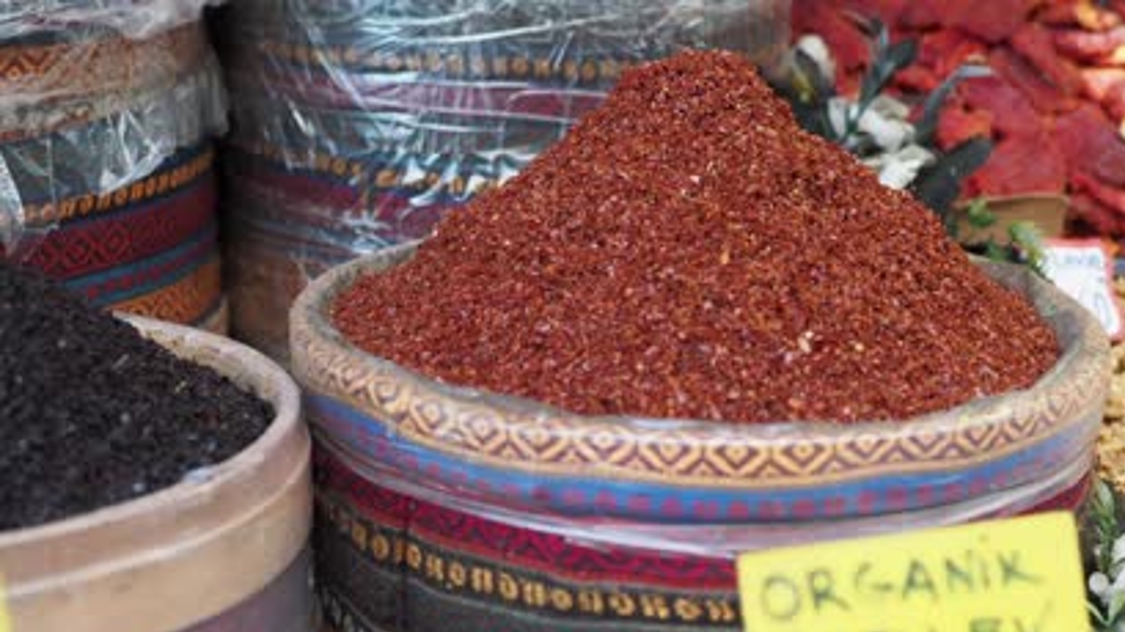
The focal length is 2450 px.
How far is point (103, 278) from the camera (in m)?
1.617
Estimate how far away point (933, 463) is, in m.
1.196
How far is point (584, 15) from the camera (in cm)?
172.3
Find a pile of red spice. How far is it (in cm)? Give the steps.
Pixel: (702, 273)
Endpoints: (356, 284), (1038, 317)
Size in the image = √((1038 - 356)² + (317 - 284)²) = 683 px
True size ≈ 35.7 cm
Distance = focal length × true size / size in the image = 2450 × 35.7 / 683 = 128.1 cm
